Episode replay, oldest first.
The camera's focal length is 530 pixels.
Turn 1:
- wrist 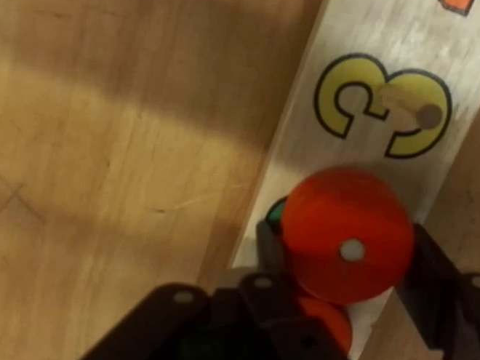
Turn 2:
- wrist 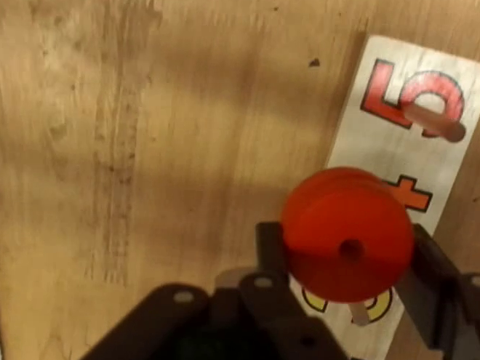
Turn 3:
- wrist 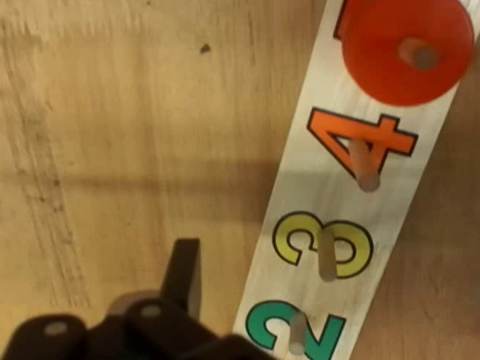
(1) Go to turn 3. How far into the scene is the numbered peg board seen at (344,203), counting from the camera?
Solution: It's 222 mm away.
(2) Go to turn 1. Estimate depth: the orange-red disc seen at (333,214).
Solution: Looks like 144 mm.
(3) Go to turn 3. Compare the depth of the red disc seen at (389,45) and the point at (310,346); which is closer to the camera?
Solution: It's the red disc seen at (389,45).
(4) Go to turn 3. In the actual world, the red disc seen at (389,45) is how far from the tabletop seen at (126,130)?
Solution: Estimated: 112 mm.
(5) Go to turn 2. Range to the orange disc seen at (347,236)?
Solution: Roughly 147 mm.
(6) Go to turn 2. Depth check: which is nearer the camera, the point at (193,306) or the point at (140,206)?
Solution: It looks like the point at (193,306) is nearer.
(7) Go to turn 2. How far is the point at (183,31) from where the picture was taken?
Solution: The camera is 230 mm from the point at (183,31).
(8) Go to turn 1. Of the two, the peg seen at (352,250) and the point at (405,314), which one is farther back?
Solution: the point at (405,314)
